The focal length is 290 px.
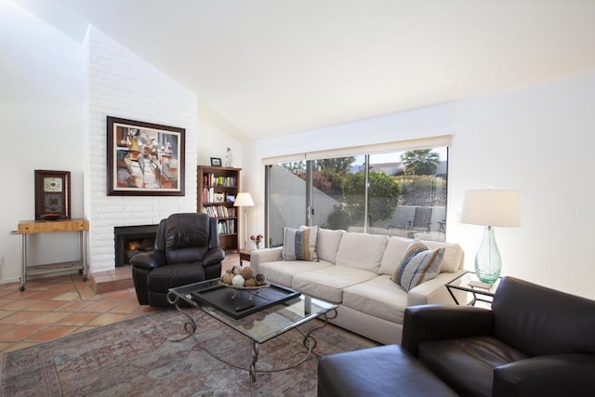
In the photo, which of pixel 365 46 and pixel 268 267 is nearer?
pixel 365 46

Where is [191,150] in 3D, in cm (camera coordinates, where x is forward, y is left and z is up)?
(471, 170, 78)

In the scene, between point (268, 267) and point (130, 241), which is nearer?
point (268, 267)

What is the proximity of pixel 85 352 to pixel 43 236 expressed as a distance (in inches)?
112

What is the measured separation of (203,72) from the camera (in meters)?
4.00

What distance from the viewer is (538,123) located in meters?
2.71

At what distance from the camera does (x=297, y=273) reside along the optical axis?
3.05 meters

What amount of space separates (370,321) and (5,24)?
16.1ft

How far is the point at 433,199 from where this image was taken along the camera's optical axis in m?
3.55

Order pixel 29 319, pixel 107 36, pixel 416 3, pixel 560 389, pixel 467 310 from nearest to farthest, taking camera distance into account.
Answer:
pixel 560 389
pixel 467 310
pixel 416 3
pixel 29 319
pixel 107 36

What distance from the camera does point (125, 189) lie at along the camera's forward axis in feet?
13.4

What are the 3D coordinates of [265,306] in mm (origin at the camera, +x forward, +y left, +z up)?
(2080, 228, -767)

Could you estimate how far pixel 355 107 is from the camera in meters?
3.81

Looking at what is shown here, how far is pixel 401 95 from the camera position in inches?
132

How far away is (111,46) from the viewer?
3.92m

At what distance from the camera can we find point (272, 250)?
3.70 meters

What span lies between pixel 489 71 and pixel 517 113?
0.53 m

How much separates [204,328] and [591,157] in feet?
11.9

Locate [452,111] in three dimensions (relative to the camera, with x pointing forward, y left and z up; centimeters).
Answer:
(327, -173, 98)

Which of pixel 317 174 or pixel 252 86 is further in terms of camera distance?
pixel 317 174

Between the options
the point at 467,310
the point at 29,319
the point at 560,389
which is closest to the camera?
the point at 560,389

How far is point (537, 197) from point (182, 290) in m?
3.33

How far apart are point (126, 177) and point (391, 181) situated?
3669 mm
